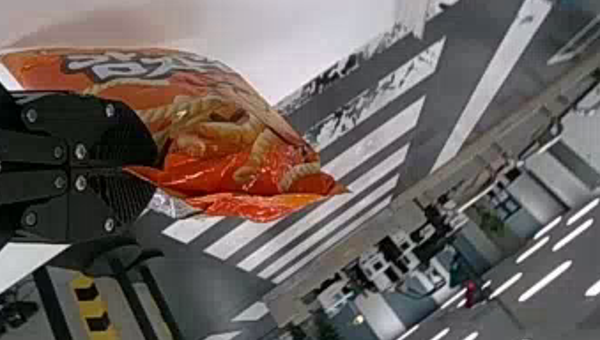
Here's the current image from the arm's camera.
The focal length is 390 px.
| distant one of the surface at (280, 278), the surface at (34, 312) | The surface at (280, 278). |
| the surface at (107, 326) distance to camera | 2.05m. |
| closer to camera (the surface at (280, 301) vs the surface at (216, 301)) | The surface at (216, 301). |
| range the surface at (34, 312) to the surface at (216, 301) | 2.75m. |
| direct distance the surface at (354, 151)–the surface at (583, 22) | 3.41m. |
| camera range to the surface at (354, 151) | 3.34m. |
